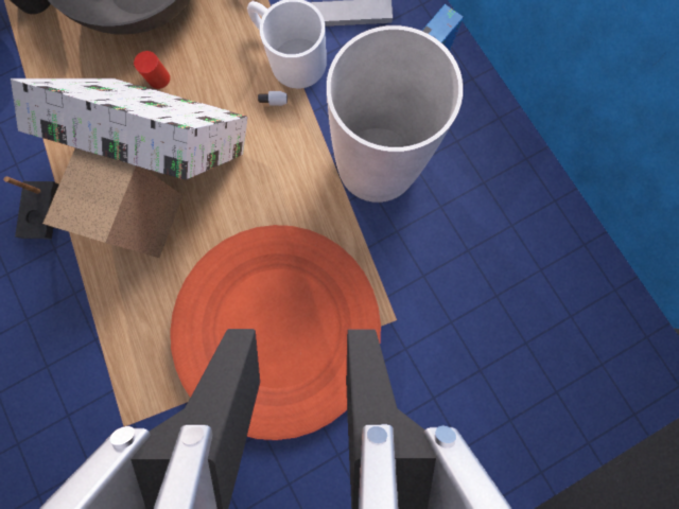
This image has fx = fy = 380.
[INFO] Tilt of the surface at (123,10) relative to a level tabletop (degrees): 3
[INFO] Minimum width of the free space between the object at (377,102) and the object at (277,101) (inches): 3.3
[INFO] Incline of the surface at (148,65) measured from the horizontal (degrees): 1
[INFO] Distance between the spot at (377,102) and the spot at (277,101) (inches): 4.9
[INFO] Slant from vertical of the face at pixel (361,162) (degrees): 1
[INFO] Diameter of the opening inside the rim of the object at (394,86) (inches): 3.9
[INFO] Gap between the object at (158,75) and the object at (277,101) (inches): 4.5
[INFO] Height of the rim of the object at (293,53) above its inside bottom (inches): 2.2
